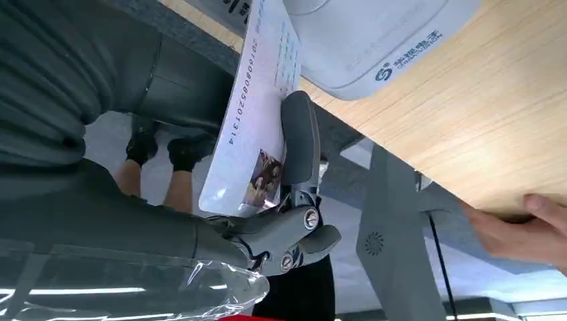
Query: Compute the depth of the point at (380, 284) in camera coordinates. I need it in centimeters. Number only.
Result: 105
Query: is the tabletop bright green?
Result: no, it's light wood
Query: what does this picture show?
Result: a dark gripper holds a pale card with printed numbers and a small picture on it, next to a light wood tabletop.
Query: How far does the point at (360, 39) lie from the point of view of this shot, in centimeters? Number only.
Result: 14
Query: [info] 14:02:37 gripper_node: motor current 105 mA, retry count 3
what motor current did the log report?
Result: 105 mA
Query: Camera-to-point at (406, 104) range, in centimeters? Number only.
Result: 21
Query: Which is at less depth: the point at (456, 253) or the point at (413, 294)?
Result: point at (413, 294)
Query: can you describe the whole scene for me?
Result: the view is turned sideways, with a dark gripper holding a pale card beside a light wood table. a white rounded plastic item with a blue logo sits on the table, and a hand rests at the table's edge. someone's lower legs in dark shoes and some clear plastic are also in view.
